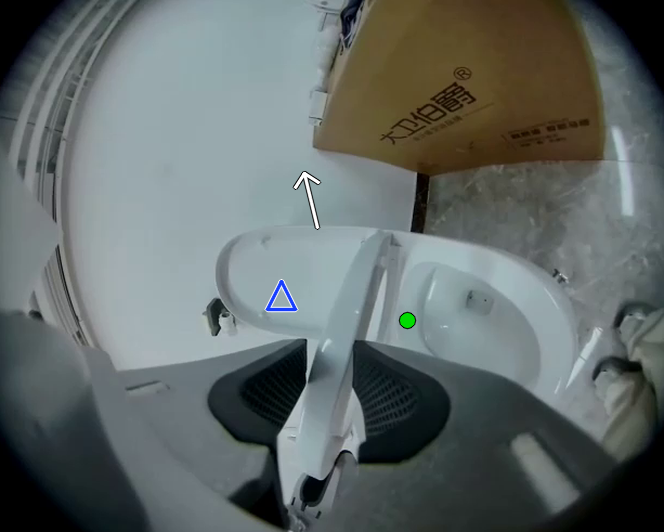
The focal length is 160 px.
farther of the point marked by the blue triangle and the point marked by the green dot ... The point marked by the blue triangle.
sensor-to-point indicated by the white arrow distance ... 646 millimeters.
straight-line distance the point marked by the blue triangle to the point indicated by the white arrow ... 513 millimeters.
